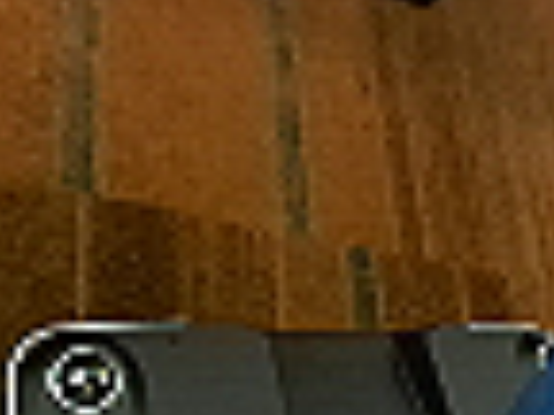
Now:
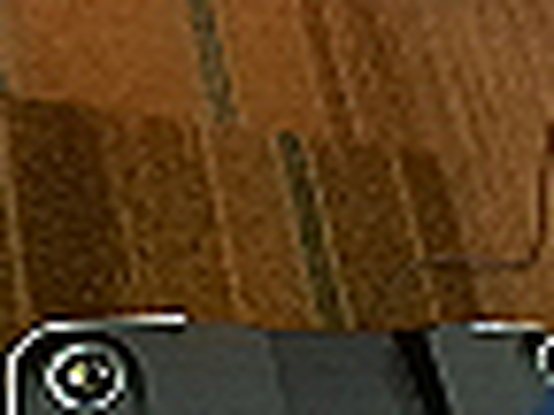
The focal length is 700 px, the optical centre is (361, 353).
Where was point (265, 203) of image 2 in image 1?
[328, 317]
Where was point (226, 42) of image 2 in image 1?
[309, 155]
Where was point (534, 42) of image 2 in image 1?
out of view
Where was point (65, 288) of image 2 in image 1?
hidden
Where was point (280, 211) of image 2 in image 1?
[343, 326]
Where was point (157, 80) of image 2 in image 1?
[239, 188]
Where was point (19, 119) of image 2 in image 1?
[102, 218]
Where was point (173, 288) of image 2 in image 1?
hidden
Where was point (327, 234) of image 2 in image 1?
hidden
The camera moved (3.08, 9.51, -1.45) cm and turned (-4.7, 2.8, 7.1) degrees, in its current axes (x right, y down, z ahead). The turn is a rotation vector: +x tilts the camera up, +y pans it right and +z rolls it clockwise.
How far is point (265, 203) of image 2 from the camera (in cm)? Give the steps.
In image 1: (328, 317)
Lens distortion: small
Without the rotation = (328, 317) rotated by (4.7, -2.8, -7.1) degrees = (285, 266)
Disparity in y = 266 - 203 = 63 px
Pixels from centre = 266 - 353 = -87 px
Depth = (focal length * move down - pixels from centre * move ahead) / disparity = (700 * 9.51 - (-87) * (-1.45)) / 63 = (6657 - 126.15) / 63 = 6530.85 / 63 = 103.7 cm
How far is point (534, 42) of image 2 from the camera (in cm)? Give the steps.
In image 1: out of view, so can't triangulate
Estimated depth ~ 160.6 cm
